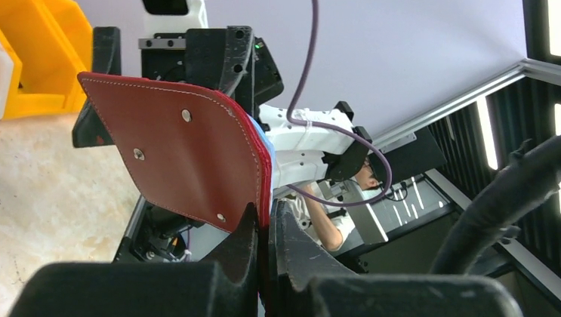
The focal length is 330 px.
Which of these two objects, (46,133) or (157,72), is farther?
(46,133)

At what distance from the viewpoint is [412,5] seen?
76.5 cm

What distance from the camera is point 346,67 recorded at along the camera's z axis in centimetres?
82.1

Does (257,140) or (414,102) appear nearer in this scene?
(257,140)

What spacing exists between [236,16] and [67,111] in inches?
16.92

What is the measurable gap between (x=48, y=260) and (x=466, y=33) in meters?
0.953

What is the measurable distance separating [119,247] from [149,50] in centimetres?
31.3

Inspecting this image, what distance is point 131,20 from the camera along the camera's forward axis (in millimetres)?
708

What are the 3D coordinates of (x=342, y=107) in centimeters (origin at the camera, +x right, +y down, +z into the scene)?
(11.0, -9.1, 58.8)

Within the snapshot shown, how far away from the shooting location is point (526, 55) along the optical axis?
871 millimetres

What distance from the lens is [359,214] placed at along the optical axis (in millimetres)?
1178

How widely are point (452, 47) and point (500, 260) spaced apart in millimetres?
4169

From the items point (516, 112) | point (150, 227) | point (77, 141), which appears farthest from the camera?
point (516, 112)

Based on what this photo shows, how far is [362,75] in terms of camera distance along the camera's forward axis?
0.838 m

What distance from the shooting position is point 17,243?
1.082ft

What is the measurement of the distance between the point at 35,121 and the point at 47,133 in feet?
0.069

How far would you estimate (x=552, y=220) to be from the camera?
10.189ft

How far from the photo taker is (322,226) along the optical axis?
1.509 metres

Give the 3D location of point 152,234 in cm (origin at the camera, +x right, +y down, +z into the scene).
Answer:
(-22.0, 13.1, 55.2)

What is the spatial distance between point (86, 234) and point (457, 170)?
4701 mm

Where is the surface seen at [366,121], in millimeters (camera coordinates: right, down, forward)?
(236, -101, 909)

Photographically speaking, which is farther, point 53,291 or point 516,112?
point 516,112

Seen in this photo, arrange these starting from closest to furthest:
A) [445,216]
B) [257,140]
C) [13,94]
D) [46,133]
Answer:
[257,140] < [13,94] < [46,133] < [445,216]
